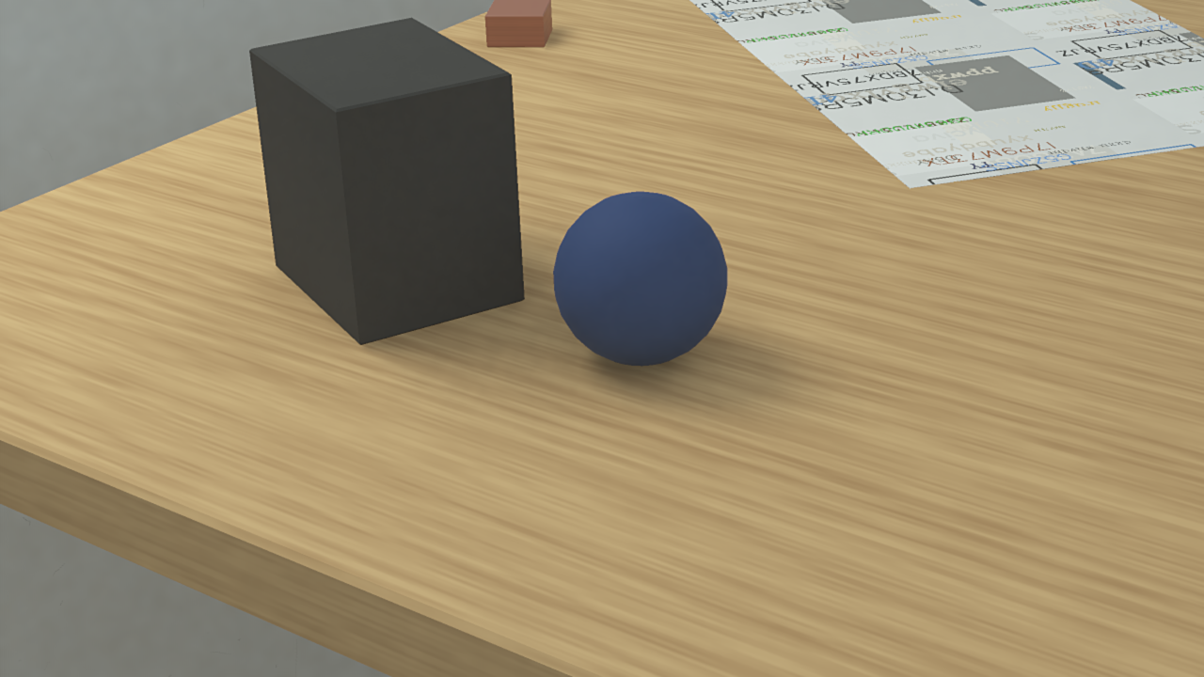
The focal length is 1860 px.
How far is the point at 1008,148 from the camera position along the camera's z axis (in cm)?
77.5

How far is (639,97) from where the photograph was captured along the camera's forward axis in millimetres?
848

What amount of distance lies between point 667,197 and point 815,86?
277mm

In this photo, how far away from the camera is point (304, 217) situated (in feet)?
2.126

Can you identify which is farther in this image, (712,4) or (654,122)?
(712,4)

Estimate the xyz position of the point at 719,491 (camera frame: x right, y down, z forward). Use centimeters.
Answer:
(3.4, 4.4, 54.0)

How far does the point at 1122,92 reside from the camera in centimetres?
83.2

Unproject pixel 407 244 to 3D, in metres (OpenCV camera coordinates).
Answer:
(-0.065, -0.032, 0.625)

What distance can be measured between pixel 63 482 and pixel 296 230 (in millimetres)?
133

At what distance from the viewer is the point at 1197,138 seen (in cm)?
77.8

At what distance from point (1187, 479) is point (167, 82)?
771 mm

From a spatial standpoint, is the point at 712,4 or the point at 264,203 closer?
the point at 264,203

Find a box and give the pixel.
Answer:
(390, 176)

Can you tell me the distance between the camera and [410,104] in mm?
606

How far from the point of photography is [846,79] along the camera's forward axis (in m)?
0.860

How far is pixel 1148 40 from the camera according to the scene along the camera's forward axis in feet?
2.939

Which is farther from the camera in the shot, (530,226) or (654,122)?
(654,122)

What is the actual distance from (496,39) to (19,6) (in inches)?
11.83
